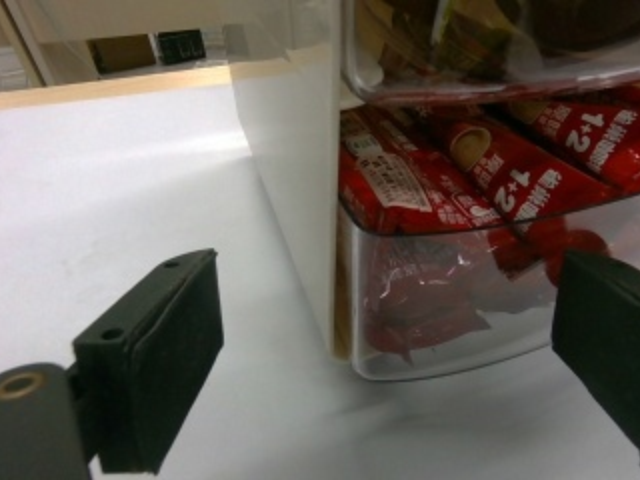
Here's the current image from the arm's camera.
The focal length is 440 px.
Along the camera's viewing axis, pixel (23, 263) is 0.198 m out.
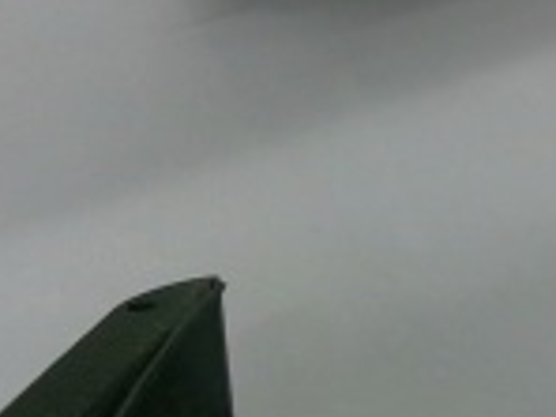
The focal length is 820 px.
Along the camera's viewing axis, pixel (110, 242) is 0.163 m out.
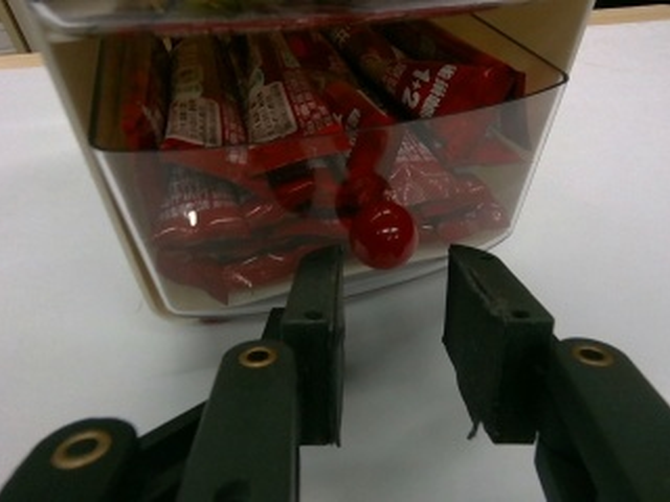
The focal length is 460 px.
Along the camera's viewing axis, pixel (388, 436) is 0.135 m out.
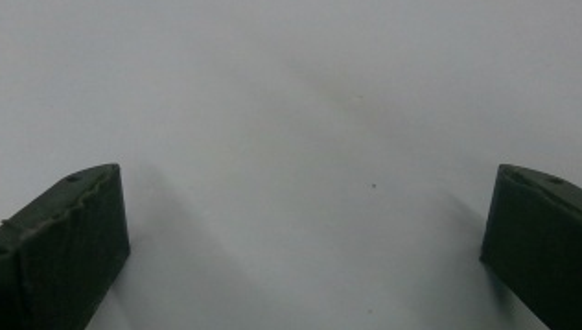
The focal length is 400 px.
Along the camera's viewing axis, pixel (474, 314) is 0.126 m out.
